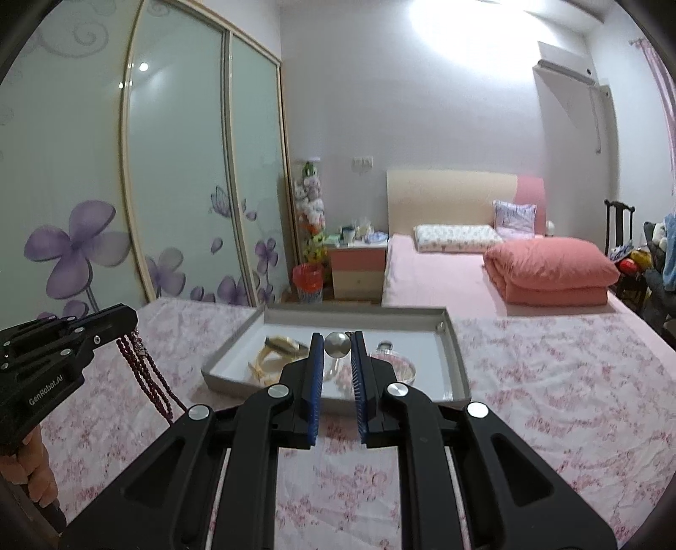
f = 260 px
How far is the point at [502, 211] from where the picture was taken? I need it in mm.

approximately 1775 millimeters

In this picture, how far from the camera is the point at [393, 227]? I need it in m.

approximately 2.140 meters

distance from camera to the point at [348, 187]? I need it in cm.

approximately 218.9 centimeters

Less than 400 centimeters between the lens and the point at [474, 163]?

yes

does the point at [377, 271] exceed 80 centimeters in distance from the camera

yes

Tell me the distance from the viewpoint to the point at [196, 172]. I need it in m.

approximately 1.182 meters

